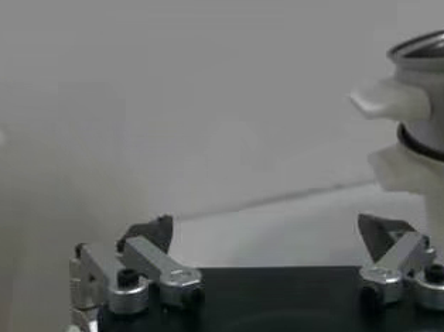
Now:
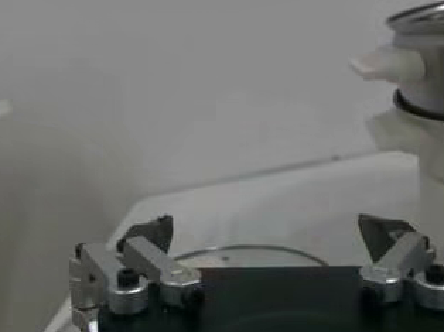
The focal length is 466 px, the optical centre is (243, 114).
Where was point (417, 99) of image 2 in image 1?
[423, 137]
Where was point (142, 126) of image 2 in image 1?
[139, 154]
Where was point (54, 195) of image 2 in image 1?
[50, 225]
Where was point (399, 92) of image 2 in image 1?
[403, 127]
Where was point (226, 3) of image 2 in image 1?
[225, 29]
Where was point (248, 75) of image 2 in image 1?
[247, 102]
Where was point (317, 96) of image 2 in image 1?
[319, 123]
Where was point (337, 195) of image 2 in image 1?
[340, 227]
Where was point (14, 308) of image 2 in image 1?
out of view
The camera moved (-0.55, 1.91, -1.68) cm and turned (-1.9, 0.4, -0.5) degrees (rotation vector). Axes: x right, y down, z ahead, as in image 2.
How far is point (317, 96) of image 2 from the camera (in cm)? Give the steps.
In image 1: (319, 123)
Lens distortion: small
Corrected for the turn = (319, 123) rotated by (1.9, -0.4, 0.5) degrees = (316, 108)
Shift in y = 108 - 96 = 12 px
Pixels from centre = 108 - 114 = -6 px
Depth = (focal length * move down - pixels from centre * move ahead) / shift = (466 * 1.91 - (-6) * (-1.68)) / 12 = (890.06 - 10.08) / 12 = 879.98 / 12 = 73.3 cm
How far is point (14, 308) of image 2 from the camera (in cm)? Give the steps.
In image 1: out of view, so can't triangulate
Depth by eye ~ 85.8 cm
